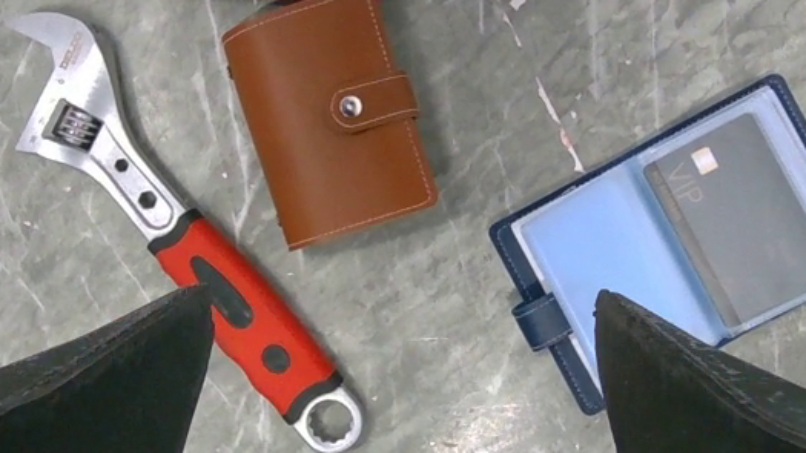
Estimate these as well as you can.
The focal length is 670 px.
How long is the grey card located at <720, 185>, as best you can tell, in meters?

Approximately 0.084 meters.

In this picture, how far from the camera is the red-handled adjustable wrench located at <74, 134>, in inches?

Approximately 12.2 inches.

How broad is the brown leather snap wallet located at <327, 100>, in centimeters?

Around 7.5 centimeters, I'd say.

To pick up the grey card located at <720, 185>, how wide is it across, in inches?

Maybe 2.1 inches.

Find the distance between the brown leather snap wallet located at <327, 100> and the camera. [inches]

11.5 inches from the camera.

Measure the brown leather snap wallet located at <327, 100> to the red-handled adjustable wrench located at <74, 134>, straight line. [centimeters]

Best guess: 12.5 centimeters.

